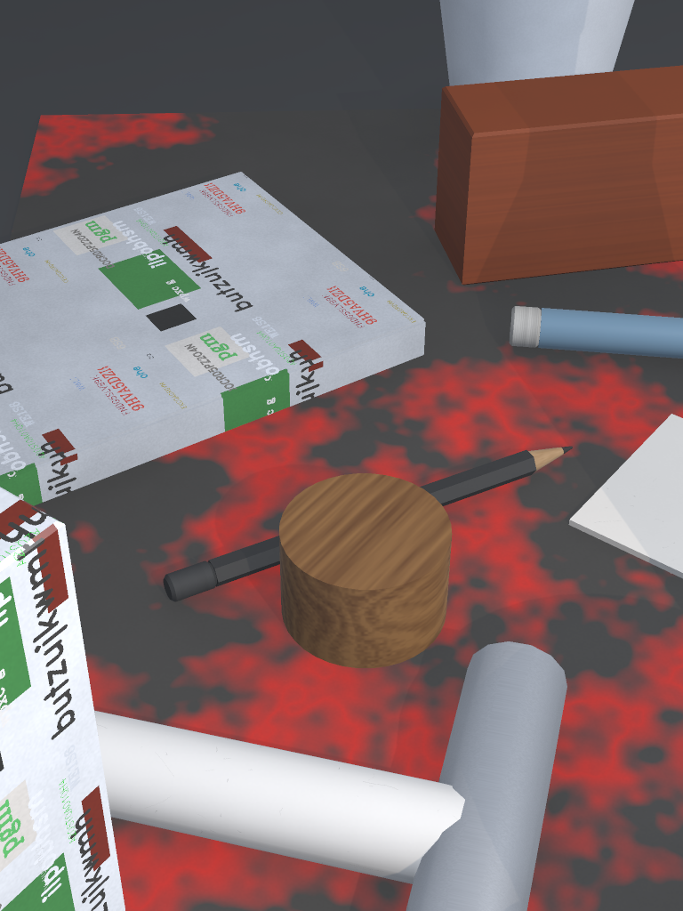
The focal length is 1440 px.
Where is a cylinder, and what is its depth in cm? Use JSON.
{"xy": [365, 569], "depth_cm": 39.3}
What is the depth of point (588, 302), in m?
0.553
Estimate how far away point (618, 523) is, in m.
0.451
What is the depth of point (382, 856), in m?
0.339
